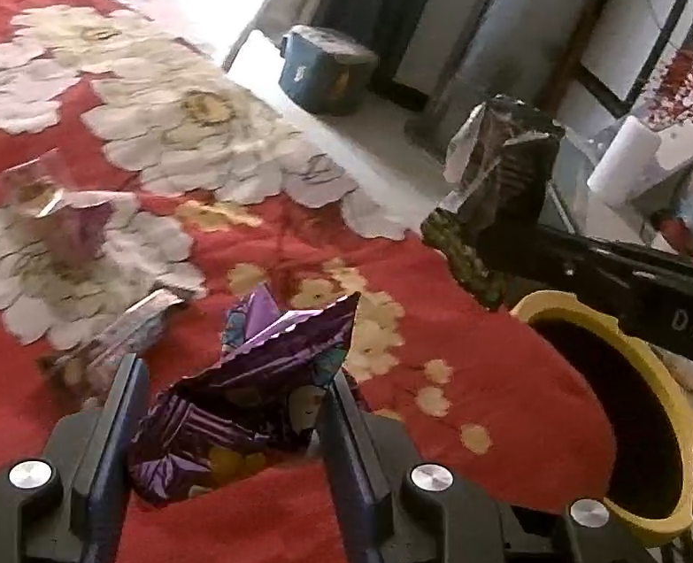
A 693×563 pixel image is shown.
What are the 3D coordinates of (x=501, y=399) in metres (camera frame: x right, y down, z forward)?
(0.086, 0.064, 0.283)

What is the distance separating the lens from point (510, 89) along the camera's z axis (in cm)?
189.6

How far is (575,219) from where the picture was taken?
3.231 ft

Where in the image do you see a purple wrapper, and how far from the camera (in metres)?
(250, 397), 0.105 metres

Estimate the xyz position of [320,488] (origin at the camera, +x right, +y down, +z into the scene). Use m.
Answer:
(-0.007, 0.081, 0.203)

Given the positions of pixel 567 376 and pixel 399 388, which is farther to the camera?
pixel 567 376

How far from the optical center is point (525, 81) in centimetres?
187.7

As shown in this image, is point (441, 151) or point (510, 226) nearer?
point (510, 226)

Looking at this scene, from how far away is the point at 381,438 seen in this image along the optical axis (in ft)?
0.304

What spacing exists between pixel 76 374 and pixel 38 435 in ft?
0.089

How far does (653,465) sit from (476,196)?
461 mm

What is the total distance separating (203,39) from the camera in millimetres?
916

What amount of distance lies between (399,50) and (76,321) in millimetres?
2169

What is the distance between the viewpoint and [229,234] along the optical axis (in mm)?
288

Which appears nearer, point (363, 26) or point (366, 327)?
point (366, 327)

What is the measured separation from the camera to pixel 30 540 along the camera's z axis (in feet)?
0.198

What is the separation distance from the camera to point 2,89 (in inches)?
11.30

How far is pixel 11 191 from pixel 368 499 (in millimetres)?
245
